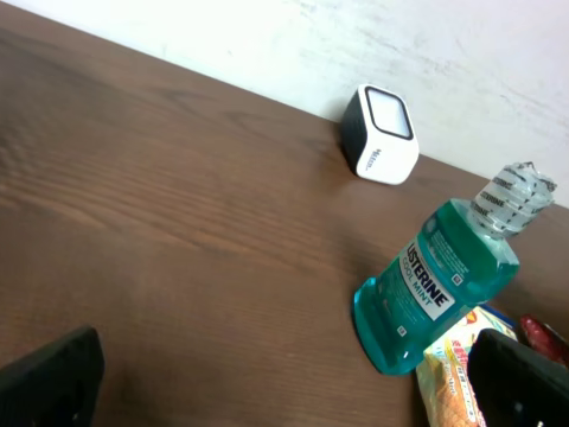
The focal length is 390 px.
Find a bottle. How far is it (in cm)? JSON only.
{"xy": [453, 267], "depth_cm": 24.4}
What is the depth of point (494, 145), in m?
0.691
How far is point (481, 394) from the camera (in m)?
0.090
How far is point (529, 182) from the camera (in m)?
0.213
